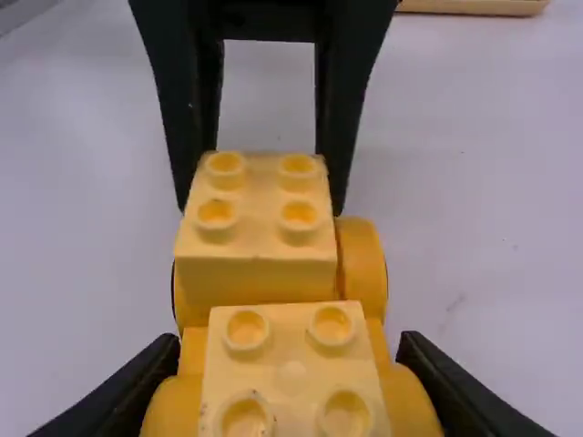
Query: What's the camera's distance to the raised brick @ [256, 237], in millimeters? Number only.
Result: 76
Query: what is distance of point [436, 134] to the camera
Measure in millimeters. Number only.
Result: 202
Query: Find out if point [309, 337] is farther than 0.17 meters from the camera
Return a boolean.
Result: False
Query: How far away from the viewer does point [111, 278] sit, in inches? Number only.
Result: 5.1
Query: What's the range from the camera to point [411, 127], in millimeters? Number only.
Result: 206
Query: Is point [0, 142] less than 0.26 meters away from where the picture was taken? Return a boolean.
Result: True
